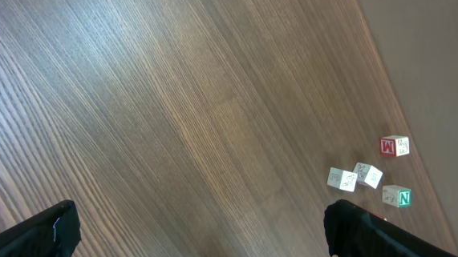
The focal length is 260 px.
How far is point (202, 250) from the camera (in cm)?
37.2
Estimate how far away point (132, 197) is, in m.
0.34
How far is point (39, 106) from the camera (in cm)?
31.0
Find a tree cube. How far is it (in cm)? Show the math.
Location: (394, 144)
Edge pixels: (395, 135), (395, 156)
Size in pixels = 156 − 135 = 21 px
True size ≈ 3.6 cm
Depth = focal length × true size ÷ size in pixels = 260 × 3.6 ÷ 21 = 44.6 cm
